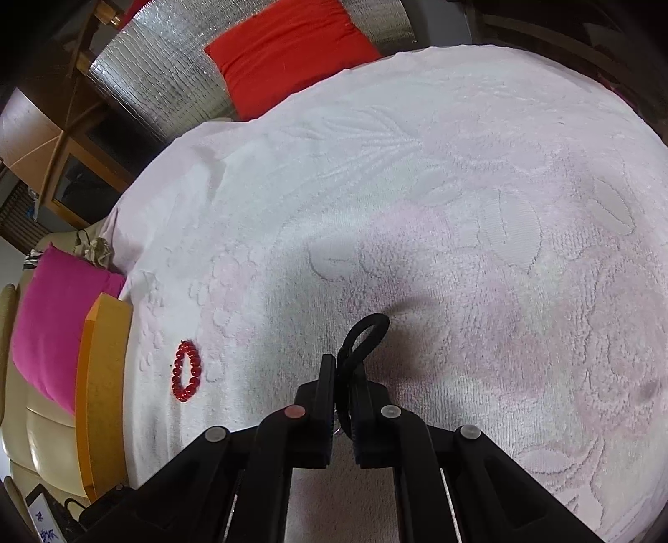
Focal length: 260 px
Q: Tell me the distance from the viewpoint to the surface at (216, 232).
1. 544 millimetres
2. 1131 millimetres
3. 262 millimetres
A: 3.
Q: Checking: how far is the surface at (175, 199) from my camera right now?
1. 405 millimetres
2. 732 millimetres
A: 1.
Q: Please identify which of the surface at (252, 217) and the surface at (153, 275) is nearest the camera.
1. the surface at (252, 217)
2. the surface at (153, 275)
A: 1.
Q: The surface at (383, 232) and the surface at (373, 441): which is further from the camera?
1. the surface at (373, 441)
2. the surface at (383, 232)
A: 2.
Q: Let me know the depth of the surface at (336, 476).
1. 116 millimetres
2. 214 millimetres
3. 718 millimetres
4. 391 millimetres
A: 1.
Q: If you measured straight from the surface at (383, 232) to the surface at (153, 275) with a ruler, what would you get?
1. 649 millimetres
2. 356 millimetres
A: 2.
